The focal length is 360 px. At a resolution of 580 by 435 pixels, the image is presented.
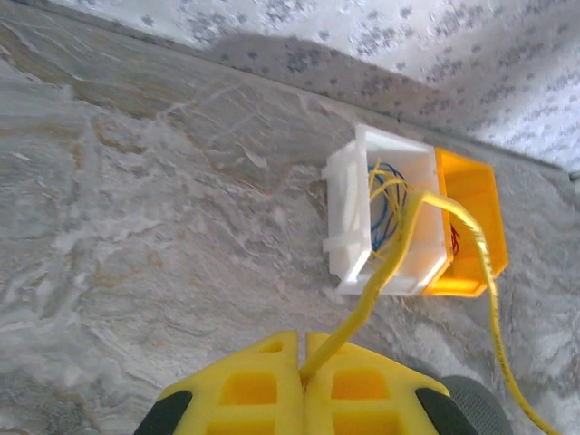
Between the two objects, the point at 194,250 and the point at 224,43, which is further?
the point at 224,43

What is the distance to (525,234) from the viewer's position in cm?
64.5

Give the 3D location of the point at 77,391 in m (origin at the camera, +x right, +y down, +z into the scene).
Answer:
(-0.171, 0.137, 0.278)

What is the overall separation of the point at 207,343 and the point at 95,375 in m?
0.09

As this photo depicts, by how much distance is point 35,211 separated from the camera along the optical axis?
0.29 m

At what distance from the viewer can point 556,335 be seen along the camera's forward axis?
2.030 feet

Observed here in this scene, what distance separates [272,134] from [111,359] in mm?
283

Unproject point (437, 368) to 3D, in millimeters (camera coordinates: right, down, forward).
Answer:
(189, 199, 467)

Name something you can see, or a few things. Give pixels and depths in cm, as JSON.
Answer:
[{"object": "white bin", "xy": [349, 227], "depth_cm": 38.2}, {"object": "orange bin", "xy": [482, 199], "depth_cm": 49.7}]

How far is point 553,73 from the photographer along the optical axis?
469mm

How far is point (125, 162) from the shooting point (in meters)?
0.34

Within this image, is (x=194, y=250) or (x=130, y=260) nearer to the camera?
(x=130, y=260)

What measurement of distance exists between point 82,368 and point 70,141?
0.19 m

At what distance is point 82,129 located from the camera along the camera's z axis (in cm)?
32.3

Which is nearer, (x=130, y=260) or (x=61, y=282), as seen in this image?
(x=61, y=282)

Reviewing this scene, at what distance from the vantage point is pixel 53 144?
30.9cm

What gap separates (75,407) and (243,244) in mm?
195

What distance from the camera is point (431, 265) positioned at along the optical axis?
1.352 feet
